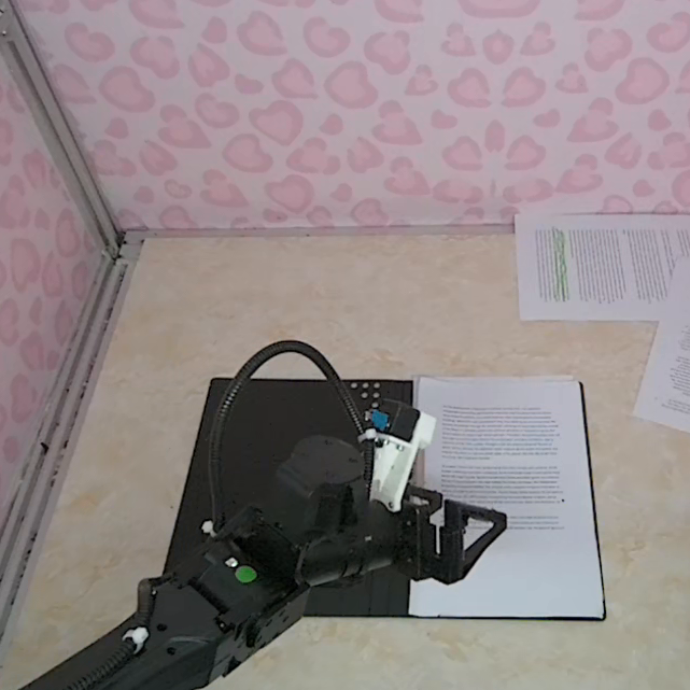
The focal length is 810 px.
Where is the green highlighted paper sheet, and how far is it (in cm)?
(569, 268), 119.0 cm
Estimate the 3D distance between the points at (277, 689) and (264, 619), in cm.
30.0
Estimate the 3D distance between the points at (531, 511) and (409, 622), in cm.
18.6
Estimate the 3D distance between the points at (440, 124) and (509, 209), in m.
0.189
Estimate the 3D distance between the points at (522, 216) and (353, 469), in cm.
70.2
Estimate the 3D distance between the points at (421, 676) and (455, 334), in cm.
44.3
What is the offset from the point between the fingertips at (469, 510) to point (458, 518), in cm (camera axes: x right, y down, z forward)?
-1.2, -1.9, -9.9
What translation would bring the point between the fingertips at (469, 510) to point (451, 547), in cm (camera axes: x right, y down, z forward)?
-1.7, 0.4, -10.3
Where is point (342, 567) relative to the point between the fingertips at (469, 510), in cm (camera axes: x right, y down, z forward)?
-10.7, 1.7, -11.5
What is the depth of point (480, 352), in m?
1.094
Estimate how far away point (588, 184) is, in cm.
120.9
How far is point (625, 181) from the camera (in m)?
1.205
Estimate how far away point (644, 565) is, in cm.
90.1
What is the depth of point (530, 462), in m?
0.976
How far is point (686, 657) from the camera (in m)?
0.841
